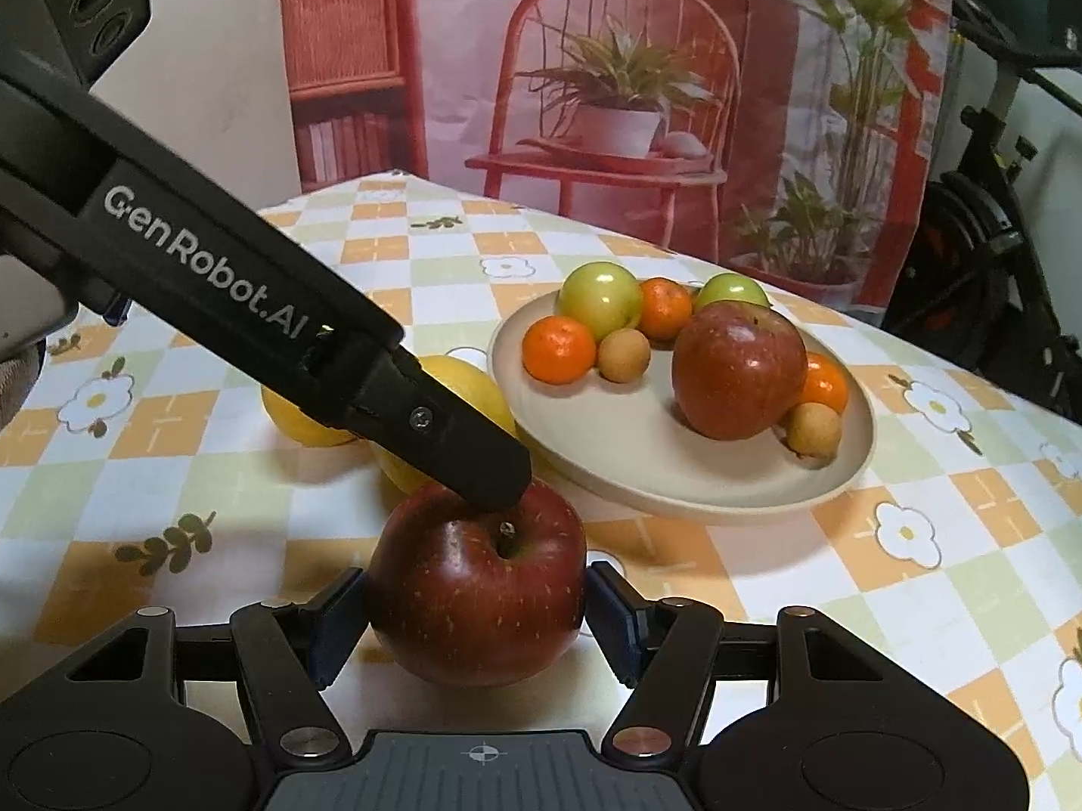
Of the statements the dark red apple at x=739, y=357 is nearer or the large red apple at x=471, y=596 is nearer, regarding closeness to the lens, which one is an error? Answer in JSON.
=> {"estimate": "the dark red apple is nearer"}
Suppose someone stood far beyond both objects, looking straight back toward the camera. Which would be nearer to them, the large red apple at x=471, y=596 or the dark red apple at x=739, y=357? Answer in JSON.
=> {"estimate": "the dark red apple"}
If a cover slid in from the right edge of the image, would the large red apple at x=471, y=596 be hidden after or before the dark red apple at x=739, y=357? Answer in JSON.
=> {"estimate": "after"}
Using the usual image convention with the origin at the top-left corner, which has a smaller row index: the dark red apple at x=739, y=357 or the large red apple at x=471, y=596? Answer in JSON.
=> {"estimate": "the dark red apple"}
